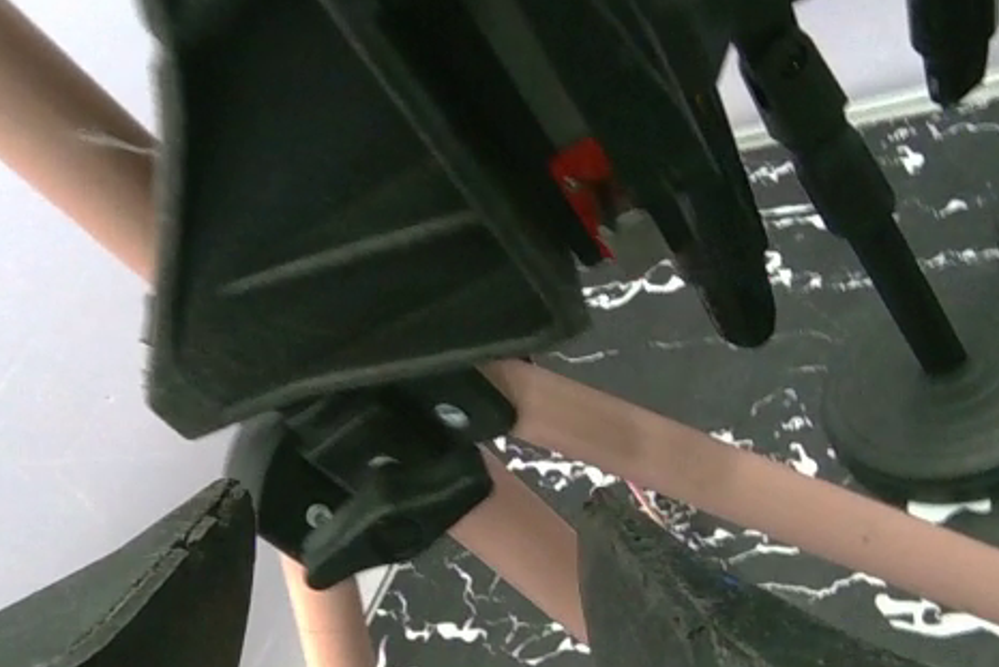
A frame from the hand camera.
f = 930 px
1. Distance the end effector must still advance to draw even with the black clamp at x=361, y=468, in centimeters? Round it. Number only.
1
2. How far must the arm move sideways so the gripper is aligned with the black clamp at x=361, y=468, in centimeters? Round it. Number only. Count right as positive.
-1
